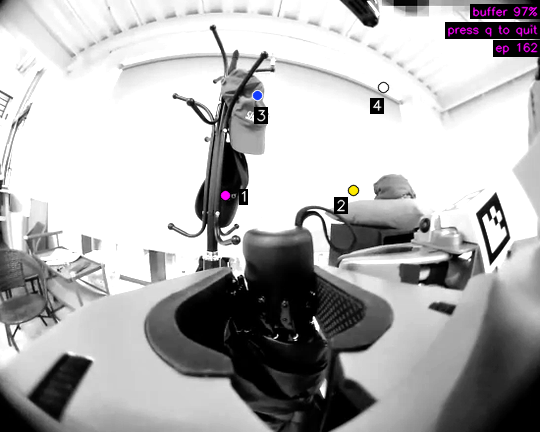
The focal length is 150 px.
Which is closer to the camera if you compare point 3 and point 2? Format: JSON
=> {"value": "point 3"}
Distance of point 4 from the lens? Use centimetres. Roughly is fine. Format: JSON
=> {"value_cm": 110}
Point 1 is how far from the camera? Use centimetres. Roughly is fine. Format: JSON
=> {"value_cm": 48}
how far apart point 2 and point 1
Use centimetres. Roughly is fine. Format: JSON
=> {"value_cm": 111}
